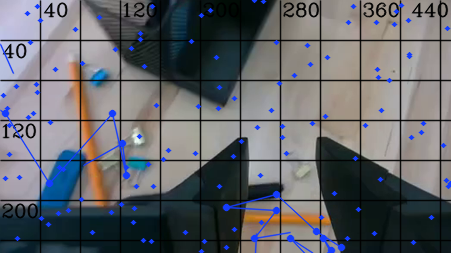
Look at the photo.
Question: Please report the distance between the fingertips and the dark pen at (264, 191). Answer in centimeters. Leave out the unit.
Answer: 15

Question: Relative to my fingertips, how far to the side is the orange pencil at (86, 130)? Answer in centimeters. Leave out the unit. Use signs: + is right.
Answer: -16

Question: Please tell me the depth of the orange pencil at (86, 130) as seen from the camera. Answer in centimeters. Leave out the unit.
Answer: 24

